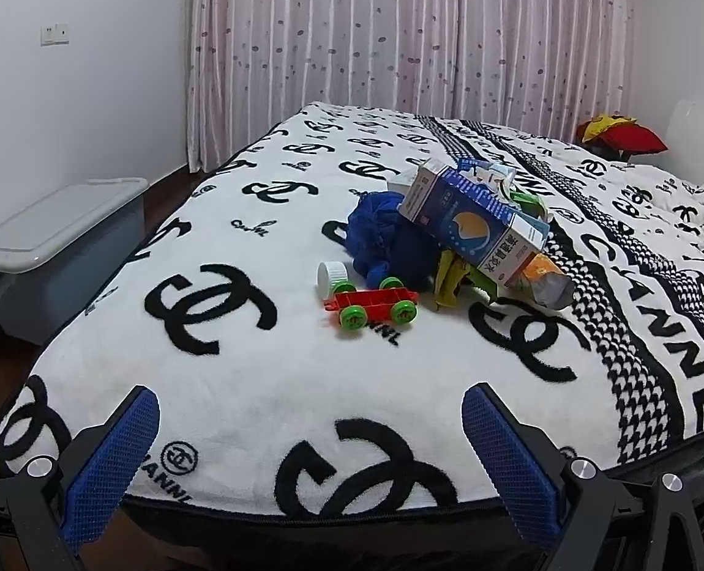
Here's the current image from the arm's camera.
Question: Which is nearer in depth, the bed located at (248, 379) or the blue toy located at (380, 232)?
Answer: The bed

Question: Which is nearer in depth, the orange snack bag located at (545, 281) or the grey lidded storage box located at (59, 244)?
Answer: The orange snack bag

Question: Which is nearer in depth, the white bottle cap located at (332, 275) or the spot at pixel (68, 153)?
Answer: The white bottle cap located at (332, 275)

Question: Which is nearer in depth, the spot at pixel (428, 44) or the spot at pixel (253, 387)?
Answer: The spot at pixel (253, 387)

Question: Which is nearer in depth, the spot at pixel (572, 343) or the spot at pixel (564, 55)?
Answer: The spot at pixel (572, 343)

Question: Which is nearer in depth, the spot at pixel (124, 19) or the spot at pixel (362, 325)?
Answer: The spot at pixel (362, 325)

